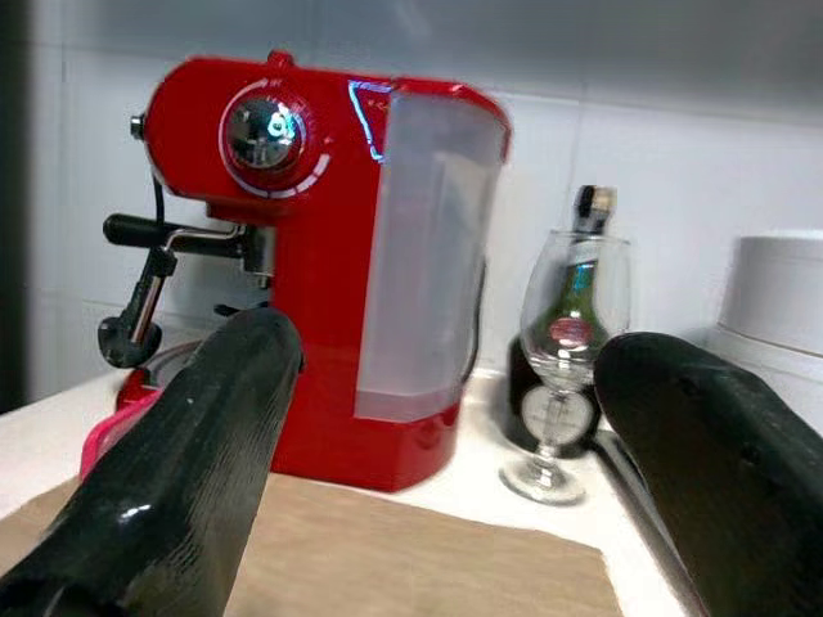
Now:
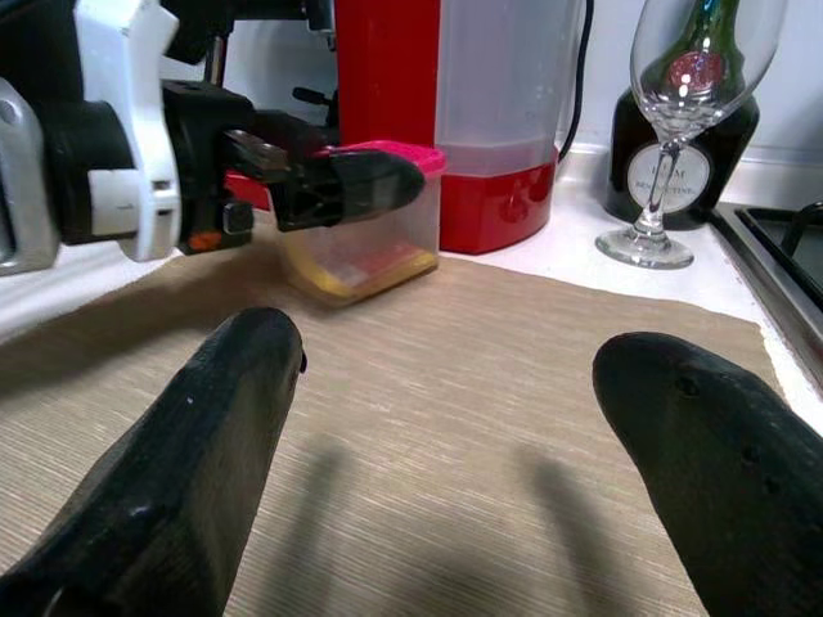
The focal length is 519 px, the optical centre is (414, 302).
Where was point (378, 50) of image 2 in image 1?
[310, 309]
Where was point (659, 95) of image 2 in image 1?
[543, 353]
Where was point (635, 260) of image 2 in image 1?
[537, 497]
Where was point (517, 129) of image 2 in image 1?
[430, 378]
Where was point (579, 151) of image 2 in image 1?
[479, 375]
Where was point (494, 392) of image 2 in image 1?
out of view
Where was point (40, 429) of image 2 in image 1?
out of view
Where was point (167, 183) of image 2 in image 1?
hidden
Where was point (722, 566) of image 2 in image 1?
on the gripper
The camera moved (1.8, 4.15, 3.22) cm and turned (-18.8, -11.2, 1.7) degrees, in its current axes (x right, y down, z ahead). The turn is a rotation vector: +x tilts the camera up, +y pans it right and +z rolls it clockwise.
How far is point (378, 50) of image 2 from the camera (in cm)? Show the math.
Match in image 1: (310, 309)
Lens distortion: small
Corrected for the turn = (310, 309) rotated by (18.8, 11.2, -1.7) degrees = (409, 136)
Parallax in y = 136 - 50 = 86 px
Pixels from centre = 136 - 302 = -166 px
Depth = (focal length × move down - pixels from centre × move ahead) / parallax = (519 × 4.15 - (-166) × 3.22) / 86 = (2153.85 - (-534.52)) / 86 = 2688.37 / 86 = 31.3 cm
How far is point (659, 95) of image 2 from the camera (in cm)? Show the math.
Match in image 1: (543, 353)
Lens distortion: small
Corrected for the turn = (543, 353) rotated by (18.8, 11.2, -1.7) degrees = (662, 171)
Parallax in y = 171 - 95 = 76 px
Pixels from centre = 171 - 302 = -131 px
Depth = (focal length × move down - pixels from centre × move ahead) / parallax = (519 × 4.15 - (-131) × 3.22) / 76 = (2153.85 - (-421.82)) / 76 = 2575.67 / 76 = 33.9 cm
